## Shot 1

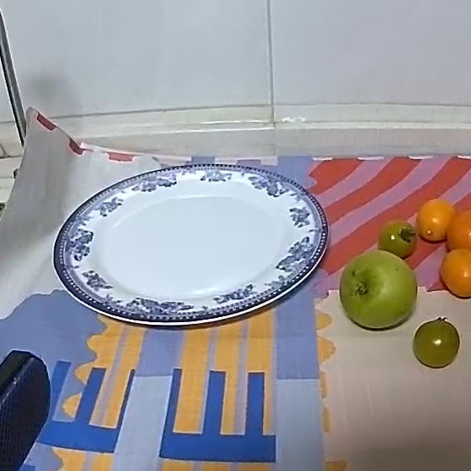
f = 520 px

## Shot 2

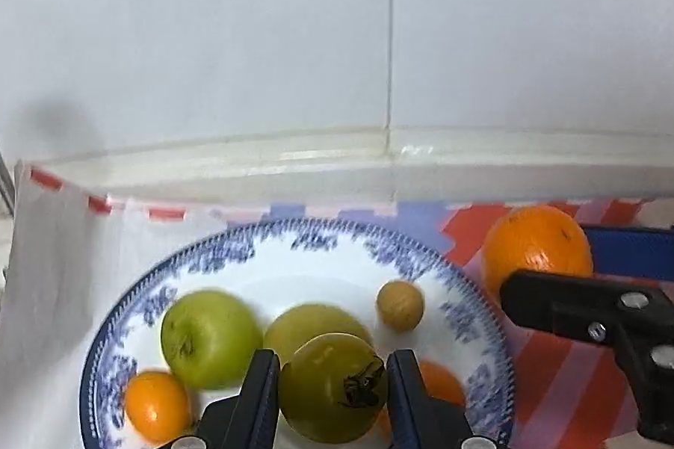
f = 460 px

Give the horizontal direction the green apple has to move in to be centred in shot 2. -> Right
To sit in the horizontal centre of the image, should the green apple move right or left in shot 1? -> Left
